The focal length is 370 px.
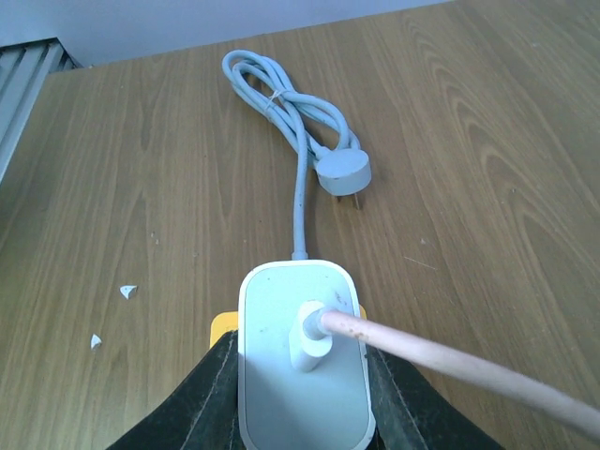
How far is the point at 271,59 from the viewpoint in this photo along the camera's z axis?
355 millimetres

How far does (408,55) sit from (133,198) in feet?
0.950

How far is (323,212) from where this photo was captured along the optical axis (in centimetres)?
26.8

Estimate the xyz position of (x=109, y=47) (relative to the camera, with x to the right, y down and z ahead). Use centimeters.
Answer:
(-23.7, -22.1, 44.8)

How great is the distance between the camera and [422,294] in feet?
0.742

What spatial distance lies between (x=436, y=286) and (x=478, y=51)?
25.9 cm

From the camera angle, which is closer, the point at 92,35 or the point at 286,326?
the point at 286,326

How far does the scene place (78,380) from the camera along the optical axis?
0.718 feet

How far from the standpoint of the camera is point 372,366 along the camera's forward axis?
0.075 m

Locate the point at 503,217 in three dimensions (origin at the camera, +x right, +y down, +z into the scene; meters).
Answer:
(0.138, -0.006, 0.249)

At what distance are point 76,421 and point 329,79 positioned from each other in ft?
1.083

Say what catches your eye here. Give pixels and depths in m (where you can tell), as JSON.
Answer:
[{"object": "plug", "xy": [300, 361], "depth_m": 0.074}, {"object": "pink cable", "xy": [450, 361]}]

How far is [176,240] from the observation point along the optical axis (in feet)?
0.878

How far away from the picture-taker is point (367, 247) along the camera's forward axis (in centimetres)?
24.8

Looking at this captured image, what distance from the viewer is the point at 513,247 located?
0.776 feet

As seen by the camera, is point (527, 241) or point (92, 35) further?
point (92, 35)

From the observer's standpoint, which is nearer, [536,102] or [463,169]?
[463,169]

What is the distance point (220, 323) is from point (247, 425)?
0.223 ft
